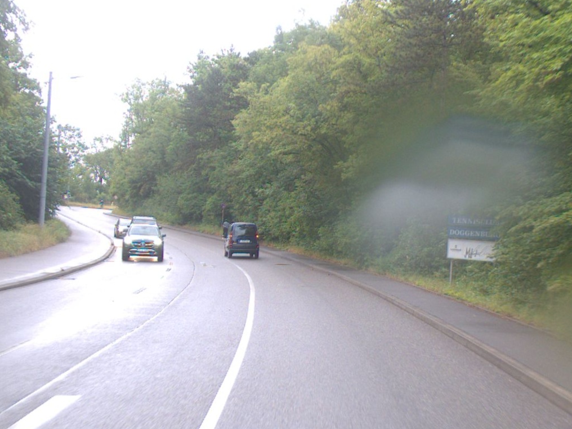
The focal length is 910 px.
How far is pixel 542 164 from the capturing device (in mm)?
22185

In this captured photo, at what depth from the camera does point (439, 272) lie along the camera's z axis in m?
27.6

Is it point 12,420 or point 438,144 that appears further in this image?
point 438,144

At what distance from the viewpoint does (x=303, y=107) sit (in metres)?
41.9

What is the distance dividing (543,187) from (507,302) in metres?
2.52

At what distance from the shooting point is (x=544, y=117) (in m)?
19.0

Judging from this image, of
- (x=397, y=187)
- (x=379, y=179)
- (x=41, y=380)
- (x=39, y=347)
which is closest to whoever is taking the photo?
(x=41, y=380)

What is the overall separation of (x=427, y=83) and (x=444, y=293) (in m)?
12.1

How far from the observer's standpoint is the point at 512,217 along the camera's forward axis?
19316 mm

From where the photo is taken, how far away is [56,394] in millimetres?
8980

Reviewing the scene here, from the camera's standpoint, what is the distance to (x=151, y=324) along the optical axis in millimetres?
16085

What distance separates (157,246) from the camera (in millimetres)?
43360

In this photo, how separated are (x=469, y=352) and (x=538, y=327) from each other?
235 centimetres

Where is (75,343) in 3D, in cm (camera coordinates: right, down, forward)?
(-289, 170, 1271)

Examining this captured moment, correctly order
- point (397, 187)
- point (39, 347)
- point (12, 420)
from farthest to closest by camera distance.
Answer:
1. point (397, 187)
2. point (39, 347)
3. point (12, 420)

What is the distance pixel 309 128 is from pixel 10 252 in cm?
1365

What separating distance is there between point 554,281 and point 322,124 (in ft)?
88.1

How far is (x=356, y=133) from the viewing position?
39.7 meters

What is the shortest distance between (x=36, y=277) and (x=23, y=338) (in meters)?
14.3

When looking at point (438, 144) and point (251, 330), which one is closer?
point (251, 330)

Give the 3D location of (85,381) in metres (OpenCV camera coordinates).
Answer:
(-2.11, 1.68, 9.72)

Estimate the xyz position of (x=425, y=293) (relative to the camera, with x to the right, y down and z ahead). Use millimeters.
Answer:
(3567, 1909, 22930)

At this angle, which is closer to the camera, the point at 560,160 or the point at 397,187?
the point at 560,160
